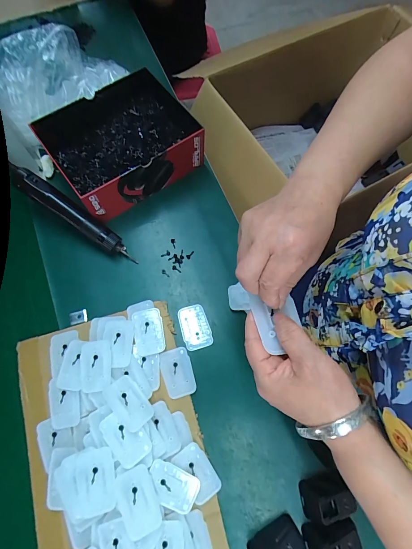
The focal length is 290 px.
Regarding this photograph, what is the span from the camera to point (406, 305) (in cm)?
19.6

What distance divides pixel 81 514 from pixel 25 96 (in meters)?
0.66

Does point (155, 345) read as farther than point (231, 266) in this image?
No

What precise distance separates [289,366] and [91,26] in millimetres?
897

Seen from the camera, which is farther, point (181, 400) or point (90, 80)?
point (90, 80)

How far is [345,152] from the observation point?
25.1 cm

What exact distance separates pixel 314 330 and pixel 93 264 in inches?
14.46

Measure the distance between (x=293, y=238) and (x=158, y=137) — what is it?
470 mm

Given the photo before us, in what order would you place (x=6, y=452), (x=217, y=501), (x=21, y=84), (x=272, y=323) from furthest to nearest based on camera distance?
(x=21, y=84) > (x=6, y=452) > (x=217, y=501) > (x=272, y=323)

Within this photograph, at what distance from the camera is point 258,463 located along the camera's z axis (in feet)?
1.35

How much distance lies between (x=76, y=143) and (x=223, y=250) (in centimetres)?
35.1

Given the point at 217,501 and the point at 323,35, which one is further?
the point at 323,35

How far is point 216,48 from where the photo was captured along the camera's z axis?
3.701 feet

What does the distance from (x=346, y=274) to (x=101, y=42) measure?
31.16 inches

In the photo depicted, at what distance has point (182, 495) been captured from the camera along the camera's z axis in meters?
0.38

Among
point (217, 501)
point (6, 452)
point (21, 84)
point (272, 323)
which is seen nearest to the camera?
point (272, 323)

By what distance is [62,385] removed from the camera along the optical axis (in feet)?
1.36

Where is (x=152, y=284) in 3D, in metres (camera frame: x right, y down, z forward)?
(-0.091, 0.017, 0.495)

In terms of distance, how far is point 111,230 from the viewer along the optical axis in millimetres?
517

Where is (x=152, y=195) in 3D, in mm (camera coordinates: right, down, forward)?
(-103, -151, 551)

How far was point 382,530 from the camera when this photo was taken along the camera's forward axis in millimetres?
203

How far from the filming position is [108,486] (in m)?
0.36

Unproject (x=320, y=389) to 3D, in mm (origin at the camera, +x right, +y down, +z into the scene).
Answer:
(85, 85, 214)
